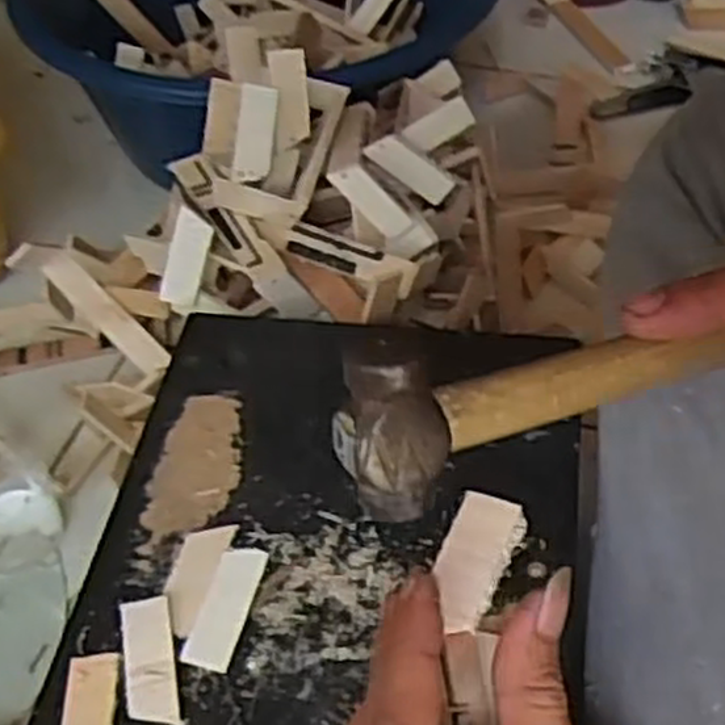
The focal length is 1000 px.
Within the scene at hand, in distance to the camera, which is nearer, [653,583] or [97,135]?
[653,583]

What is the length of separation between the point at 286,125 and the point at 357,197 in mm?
52

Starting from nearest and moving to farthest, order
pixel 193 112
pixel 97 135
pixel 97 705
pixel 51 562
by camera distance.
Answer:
1. pixel 97 705
2. pixel 51 562
3. pixel 193 112
4. pixel 97 135

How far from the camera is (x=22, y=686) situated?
1.762ft

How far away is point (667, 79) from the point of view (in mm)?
845

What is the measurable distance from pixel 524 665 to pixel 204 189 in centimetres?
36.5

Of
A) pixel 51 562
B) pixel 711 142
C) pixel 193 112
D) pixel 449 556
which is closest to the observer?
pixel 449 556

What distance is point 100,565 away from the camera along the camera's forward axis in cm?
43.1

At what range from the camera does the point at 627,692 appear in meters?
0.393

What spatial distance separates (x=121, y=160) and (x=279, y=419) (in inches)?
16.08

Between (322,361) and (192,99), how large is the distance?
24.6cm

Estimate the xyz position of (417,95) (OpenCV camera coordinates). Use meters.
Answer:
(0.036, -0.168, 0.644)

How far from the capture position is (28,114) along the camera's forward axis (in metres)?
0.929

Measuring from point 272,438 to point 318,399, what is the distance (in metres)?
0.028

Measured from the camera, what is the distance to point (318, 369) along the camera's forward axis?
48.9 cm

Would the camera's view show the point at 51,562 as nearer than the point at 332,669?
No

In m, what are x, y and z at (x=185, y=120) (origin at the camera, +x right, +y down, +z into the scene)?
(-0.111, -0.154, 0.672)

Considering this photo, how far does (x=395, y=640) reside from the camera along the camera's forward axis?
270mm

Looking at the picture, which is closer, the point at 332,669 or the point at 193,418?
the point at 332,669

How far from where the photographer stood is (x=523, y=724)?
0.878 feet

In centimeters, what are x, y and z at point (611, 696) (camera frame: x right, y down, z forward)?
(10.2, 13.8, 39.8)

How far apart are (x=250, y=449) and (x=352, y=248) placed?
0.465ft

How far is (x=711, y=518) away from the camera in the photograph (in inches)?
15.81
